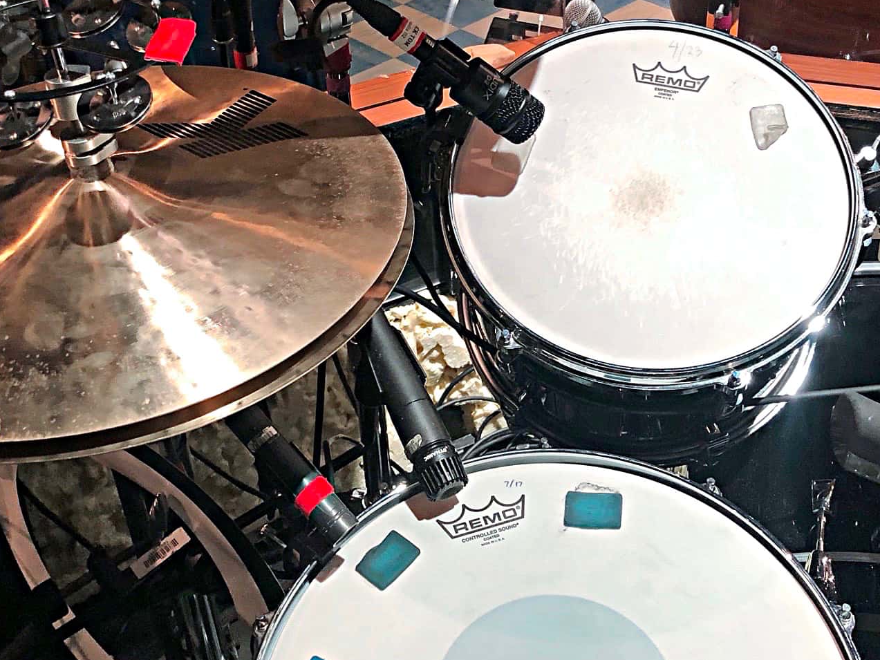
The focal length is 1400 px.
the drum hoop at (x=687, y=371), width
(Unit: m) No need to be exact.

About 0.31 metres.

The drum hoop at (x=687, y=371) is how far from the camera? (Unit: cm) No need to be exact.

Roughly 105 centimetres from the viewpoint.

